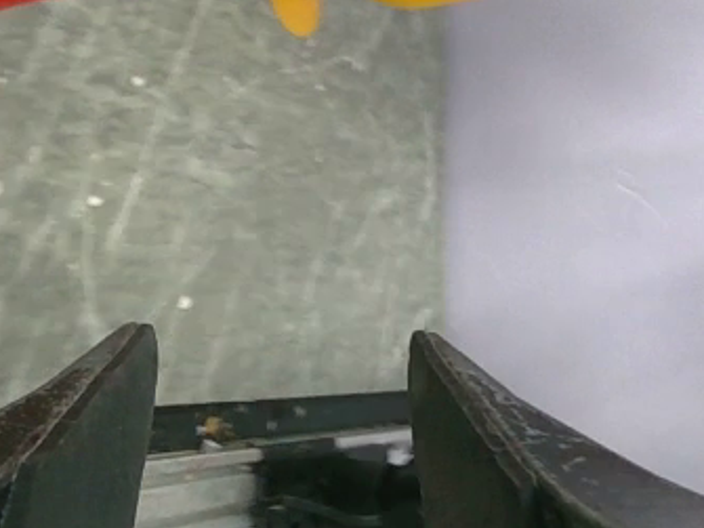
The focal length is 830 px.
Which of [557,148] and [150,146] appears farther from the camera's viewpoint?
[557,148]

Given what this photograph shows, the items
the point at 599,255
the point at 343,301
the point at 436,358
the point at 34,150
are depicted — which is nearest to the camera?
the point at 436,358

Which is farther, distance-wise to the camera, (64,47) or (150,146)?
(150,146)

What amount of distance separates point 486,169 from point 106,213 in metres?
0.559

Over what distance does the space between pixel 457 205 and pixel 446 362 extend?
2.874 ft

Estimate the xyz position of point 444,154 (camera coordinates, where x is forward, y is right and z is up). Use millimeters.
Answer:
(970, 107, 129)

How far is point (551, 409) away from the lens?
924 millimetres

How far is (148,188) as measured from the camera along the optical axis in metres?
0.561

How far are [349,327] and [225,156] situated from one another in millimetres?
224

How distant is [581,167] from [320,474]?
0.458m

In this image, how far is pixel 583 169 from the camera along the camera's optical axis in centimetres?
92.3

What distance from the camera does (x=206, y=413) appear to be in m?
0.629

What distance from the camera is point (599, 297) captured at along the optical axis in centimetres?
90.5

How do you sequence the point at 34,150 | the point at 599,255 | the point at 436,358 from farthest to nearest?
the point at 599,255 → the point at 34,150 → the point at 436,358

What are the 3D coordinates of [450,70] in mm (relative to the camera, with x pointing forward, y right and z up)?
(1000, 119, 235)

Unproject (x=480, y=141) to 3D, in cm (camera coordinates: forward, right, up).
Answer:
(98.6, 15.1, 14.5)

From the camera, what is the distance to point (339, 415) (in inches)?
30.10

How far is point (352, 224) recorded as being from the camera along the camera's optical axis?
0.789 metres

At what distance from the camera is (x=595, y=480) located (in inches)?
3.46

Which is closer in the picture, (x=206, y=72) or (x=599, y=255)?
(x=206, y=72)

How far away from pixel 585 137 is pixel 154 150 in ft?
1.759

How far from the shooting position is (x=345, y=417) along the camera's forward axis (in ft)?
2.531

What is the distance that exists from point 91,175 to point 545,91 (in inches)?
23.54
